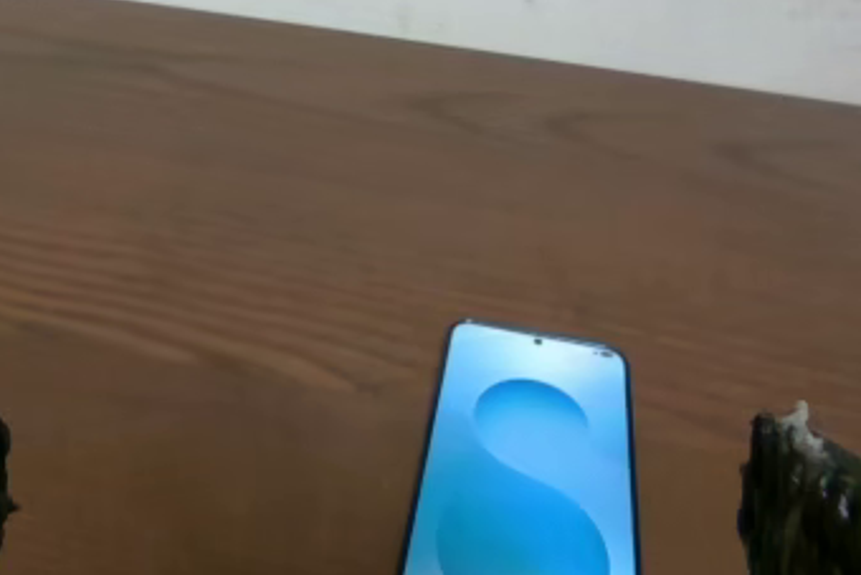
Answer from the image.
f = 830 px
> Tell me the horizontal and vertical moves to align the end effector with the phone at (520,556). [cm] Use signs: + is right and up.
(+4.4, -15.2)
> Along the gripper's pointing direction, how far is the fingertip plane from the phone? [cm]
11.1
